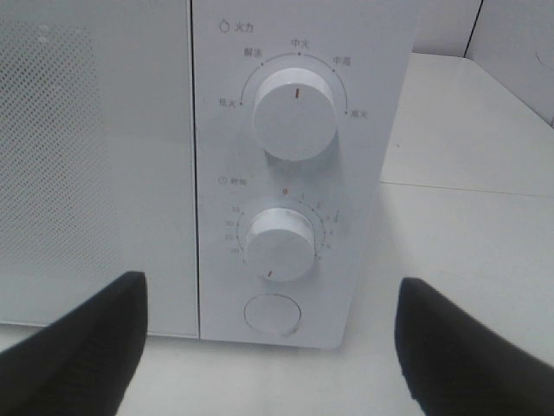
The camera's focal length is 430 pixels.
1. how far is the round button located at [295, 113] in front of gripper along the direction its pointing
82 mm
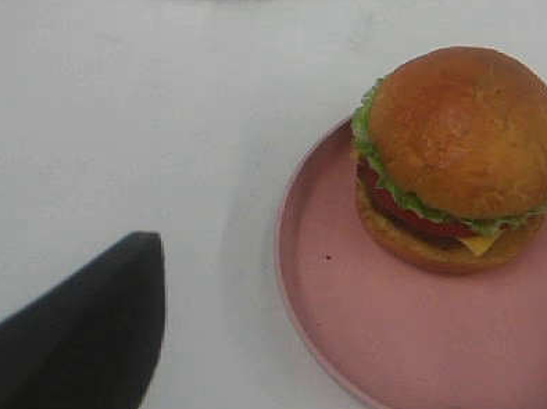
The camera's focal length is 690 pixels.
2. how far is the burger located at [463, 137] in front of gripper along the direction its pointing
201 mm
